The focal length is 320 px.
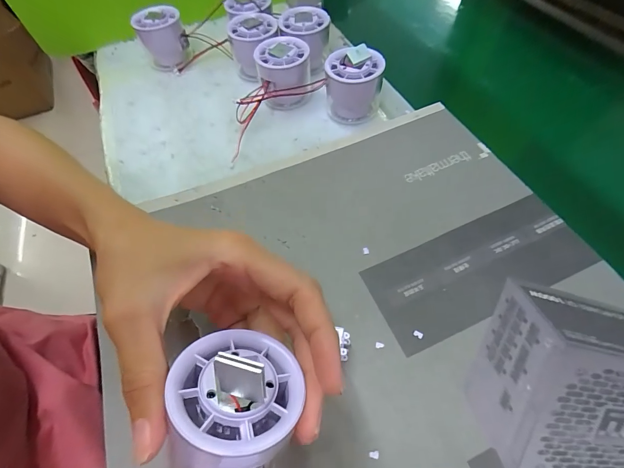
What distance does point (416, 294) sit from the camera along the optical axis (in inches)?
9.71

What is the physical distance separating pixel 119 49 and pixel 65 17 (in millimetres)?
189

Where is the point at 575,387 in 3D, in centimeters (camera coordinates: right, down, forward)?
(16.6, 9.7, 20.4)

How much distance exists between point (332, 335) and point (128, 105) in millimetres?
393

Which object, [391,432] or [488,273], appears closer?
[391,432]

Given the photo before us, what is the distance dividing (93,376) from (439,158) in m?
0.409

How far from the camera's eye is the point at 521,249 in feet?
0.839

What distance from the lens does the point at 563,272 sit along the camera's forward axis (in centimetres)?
24.2

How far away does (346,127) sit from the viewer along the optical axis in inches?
13.77

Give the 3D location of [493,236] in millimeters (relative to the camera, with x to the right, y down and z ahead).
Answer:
(147, 2, 262)

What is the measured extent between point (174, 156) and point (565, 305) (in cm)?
37.0

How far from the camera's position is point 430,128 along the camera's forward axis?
1.071 feet

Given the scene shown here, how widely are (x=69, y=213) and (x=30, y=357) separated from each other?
7.22 inches

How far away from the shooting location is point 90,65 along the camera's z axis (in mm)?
522

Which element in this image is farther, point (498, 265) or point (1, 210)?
point (1, 210)

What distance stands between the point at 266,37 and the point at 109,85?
0.216 m

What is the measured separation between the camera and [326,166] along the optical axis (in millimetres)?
315

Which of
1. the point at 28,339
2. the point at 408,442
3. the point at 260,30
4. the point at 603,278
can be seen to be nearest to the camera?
the point at 408,442

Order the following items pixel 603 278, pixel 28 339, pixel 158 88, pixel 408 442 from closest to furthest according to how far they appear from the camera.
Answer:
pixel 408 442, pixel 603 278, pixel 28 339, pixel 158 88

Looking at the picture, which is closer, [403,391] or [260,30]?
[403,391]

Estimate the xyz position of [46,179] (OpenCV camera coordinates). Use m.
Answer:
(-0.184, -0.038, 0.225)

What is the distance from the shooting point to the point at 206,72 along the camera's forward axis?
423 millimetres

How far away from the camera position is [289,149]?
1.093 ft
